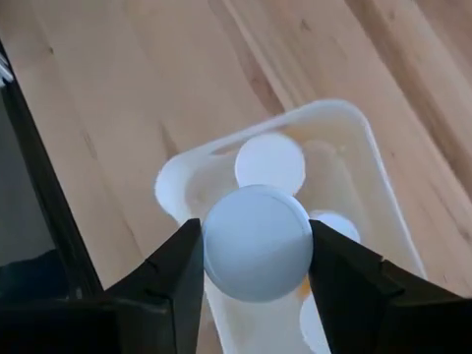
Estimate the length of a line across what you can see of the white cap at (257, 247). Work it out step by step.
Physical span ≈ 3.4 cm
Edge pixels: (257, 185), (257, 301)
Span in the image = 301 − 185 = 116 px
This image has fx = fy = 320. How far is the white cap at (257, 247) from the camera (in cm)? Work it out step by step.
Depth = focal length × physical span / span in the image = 320 × 3.4 / 116 = 9.4 cm
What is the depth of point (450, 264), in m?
0.239
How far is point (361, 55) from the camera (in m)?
0.265
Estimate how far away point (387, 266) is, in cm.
7.1
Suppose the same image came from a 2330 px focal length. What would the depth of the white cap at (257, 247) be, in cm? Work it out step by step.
Depth = focal length × physical span / span in the image = 2330 × 3.4 / 116 = 68.3 cm
